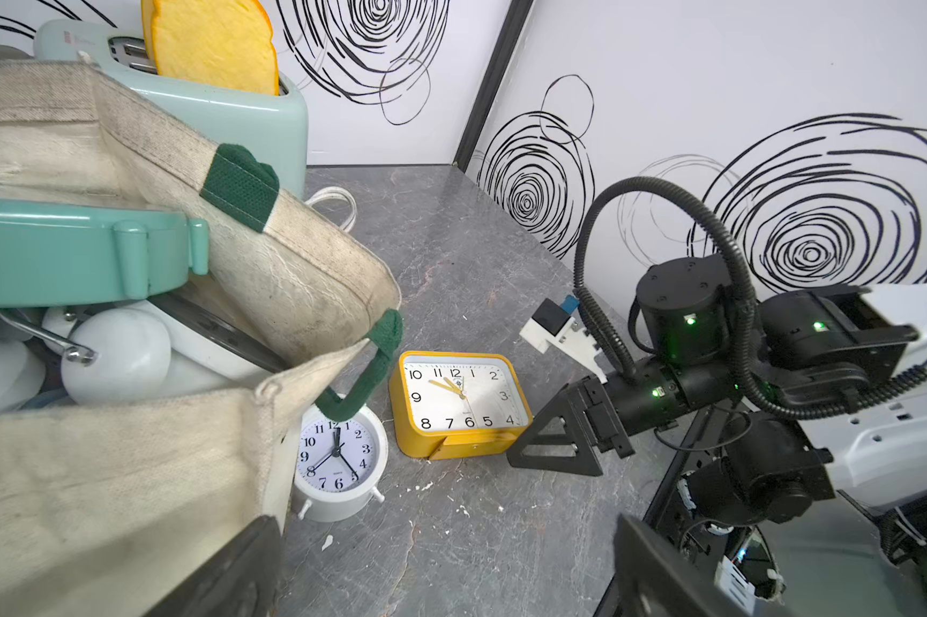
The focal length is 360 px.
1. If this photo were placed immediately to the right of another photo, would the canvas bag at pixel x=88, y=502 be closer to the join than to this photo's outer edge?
yes
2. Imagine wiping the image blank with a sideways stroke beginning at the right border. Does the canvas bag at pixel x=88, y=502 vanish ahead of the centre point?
no
